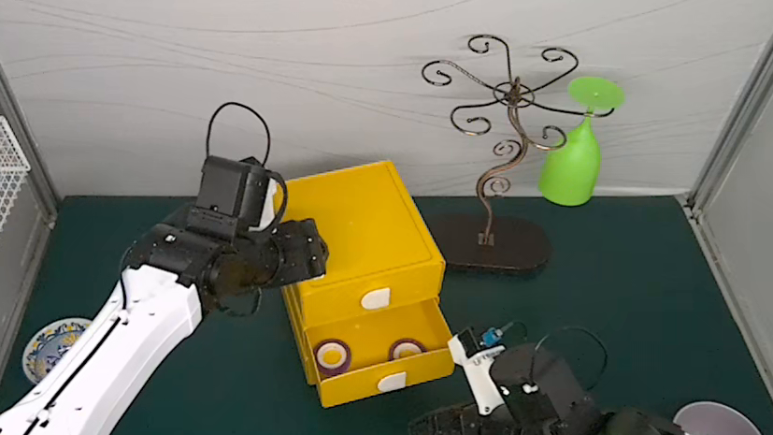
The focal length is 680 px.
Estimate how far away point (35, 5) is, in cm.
97.6
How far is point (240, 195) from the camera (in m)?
0.640
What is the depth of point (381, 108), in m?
1.134
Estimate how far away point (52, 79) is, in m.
1.069
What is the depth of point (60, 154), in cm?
118.5
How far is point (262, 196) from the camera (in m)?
0.665
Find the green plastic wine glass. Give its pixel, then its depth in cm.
(568, 172), 97.5 cm
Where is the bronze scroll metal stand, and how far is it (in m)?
(482, 239), 1.154 m
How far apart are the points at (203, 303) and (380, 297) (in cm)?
32.7
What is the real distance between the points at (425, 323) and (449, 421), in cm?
26.1
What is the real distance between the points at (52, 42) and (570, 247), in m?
0.884
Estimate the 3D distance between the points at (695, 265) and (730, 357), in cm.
17.6
